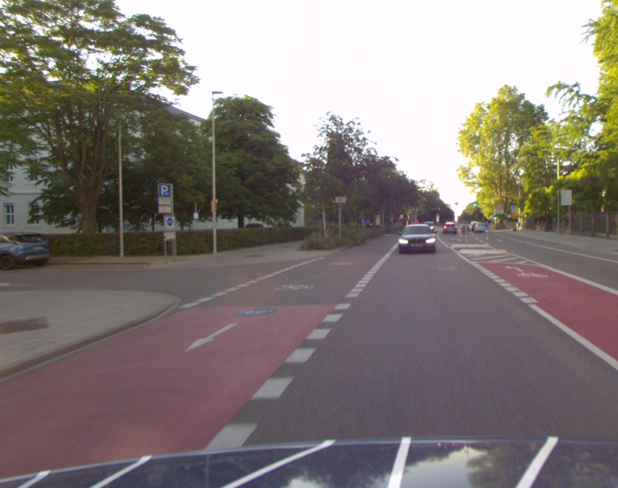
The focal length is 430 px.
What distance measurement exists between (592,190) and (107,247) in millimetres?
36302

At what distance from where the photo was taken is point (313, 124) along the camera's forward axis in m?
34.8

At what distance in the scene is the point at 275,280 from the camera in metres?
14.0

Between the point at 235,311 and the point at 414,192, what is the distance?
195ft

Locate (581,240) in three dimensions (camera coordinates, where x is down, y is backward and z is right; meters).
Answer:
(-0.24, -31.41, 22.17)

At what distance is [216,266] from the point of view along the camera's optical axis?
20.0 metres

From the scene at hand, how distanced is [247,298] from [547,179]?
213 feet

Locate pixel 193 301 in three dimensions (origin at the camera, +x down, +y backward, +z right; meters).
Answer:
(1.29, -10.84, -2.45)

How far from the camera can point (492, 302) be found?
27.1 ft

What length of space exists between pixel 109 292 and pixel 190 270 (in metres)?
5.41

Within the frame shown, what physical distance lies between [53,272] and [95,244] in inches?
181

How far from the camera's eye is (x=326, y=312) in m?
8.38

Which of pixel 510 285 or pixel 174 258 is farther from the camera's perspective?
pixel 174 258

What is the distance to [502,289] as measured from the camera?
31.9 feet

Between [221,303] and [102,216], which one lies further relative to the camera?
[102,216]

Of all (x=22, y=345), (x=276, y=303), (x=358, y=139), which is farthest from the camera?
(x=358, y=139)

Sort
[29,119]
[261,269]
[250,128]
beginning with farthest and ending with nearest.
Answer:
1. [250,128]
2. [29,119]
3. [261,269]

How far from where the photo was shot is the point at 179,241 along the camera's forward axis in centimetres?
2384

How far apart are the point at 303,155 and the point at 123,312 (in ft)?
82.1

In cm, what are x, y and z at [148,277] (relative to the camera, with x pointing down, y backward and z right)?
(114, -1730, -540)

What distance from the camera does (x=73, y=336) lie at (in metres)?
8.04

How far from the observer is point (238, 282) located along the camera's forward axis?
553 inches

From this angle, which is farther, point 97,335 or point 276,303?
point 276,303
